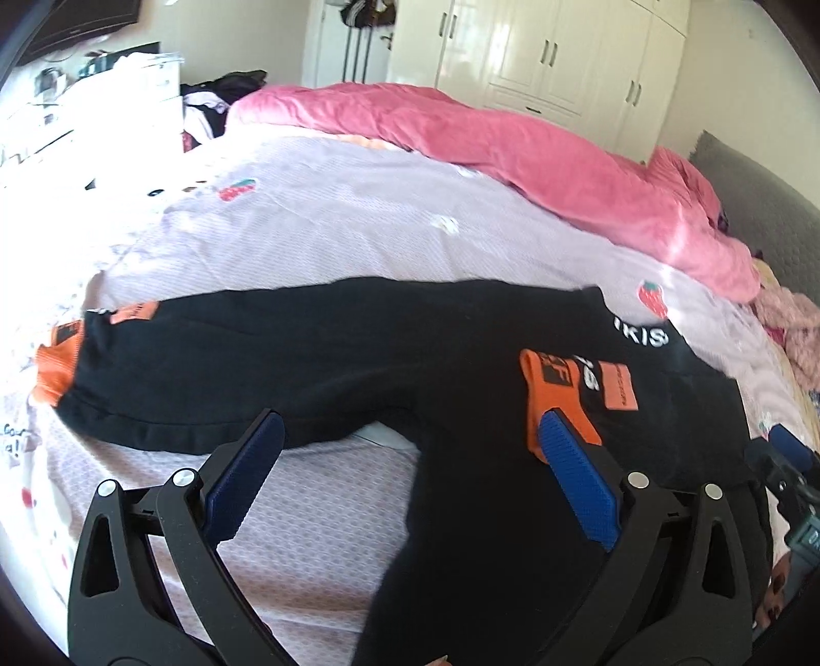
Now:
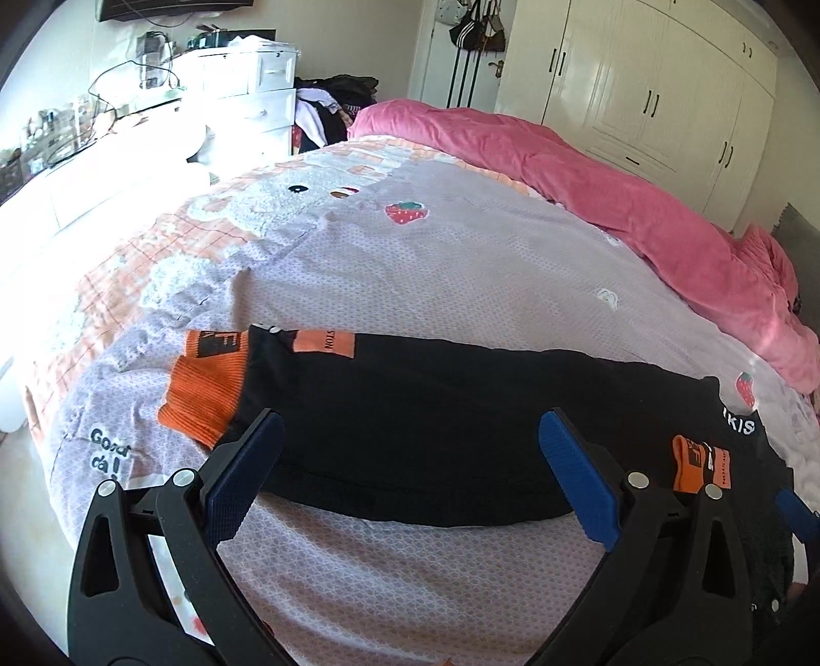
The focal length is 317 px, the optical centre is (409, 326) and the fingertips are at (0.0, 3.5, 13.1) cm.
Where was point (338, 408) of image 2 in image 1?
[133, 361]
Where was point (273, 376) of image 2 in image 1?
[97, 346]
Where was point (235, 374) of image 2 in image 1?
[74, 350]
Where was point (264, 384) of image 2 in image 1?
[91, 354]
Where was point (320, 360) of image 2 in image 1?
[127, 327]
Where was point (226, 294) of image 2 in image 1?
[83, 295]
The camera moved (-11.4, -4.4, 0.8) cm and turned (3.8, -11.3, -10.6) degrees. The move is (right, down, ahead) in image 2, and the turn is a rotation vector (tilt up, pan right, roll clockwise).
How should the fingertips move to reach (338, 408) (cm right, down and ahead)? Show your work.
Match in image 1: (133, 361)
Lens distortion: too large to triangulate
Estimated depth ≈ 17.6 cm
Right of the camera ≈ -4.1 cm
Down from the camera ≈ 4.8 cm
From the fingertips = (right, down, depth) - fingertips = (-4.1, 4.8, 17.6) - (0.0, 3.5, 13.1) = (-4.1, 1.3, 4.5) cm
Would the fingertips close on that exact spot? no
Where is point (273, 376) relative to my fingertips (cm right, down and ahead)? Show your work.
Match in image 1: (97, 346)
Lens distortion: too large to triangulate
Estimated depth ≈ 17.8 cm
Right of the camera ≈ -8.3 cm
Down from the camera ≈ 3.0 cm
From the fingertips = (right, down, depth) - fingertips = (-8.3, 3.0, 17.8) - (0.0, 3.5, 13.1) = (-8.3, -0.5, 4.7) cm
Would the fingertips close on that exact spot? no
